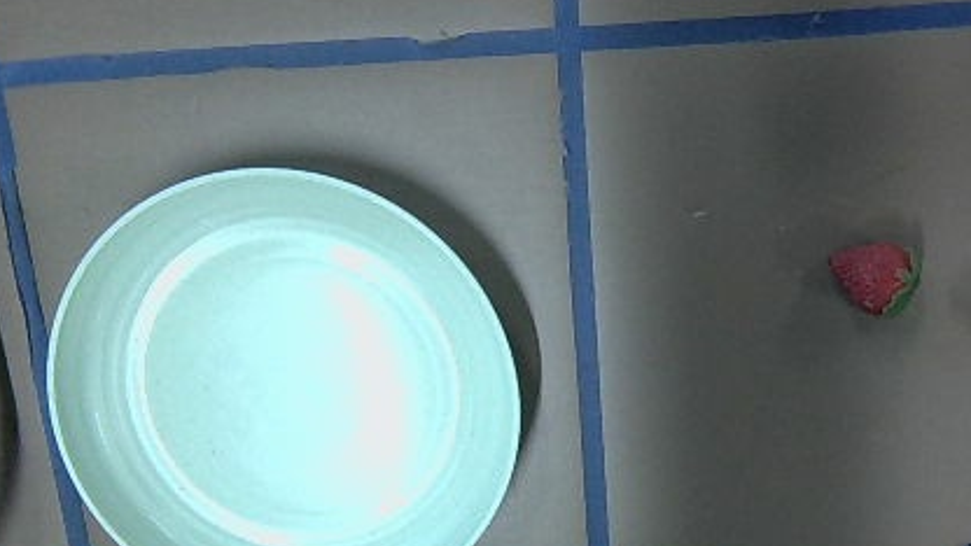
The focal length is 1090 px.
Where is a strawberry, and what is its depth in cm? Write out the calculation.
Position in the image: (876, 276)
Edge pixels: (836, 280), (918, 280)
Size in pixels = 918 - 836 = 82 px
True size ≈ 3.2 cm
Distance from the camera = focal length * true size / size in pixels = 1090 * 3.2 / 82 = 42.5 cm
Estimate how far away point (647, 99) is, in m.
0.445
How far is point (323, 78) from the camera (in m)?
0.443
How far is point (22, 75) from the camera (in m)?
0.443
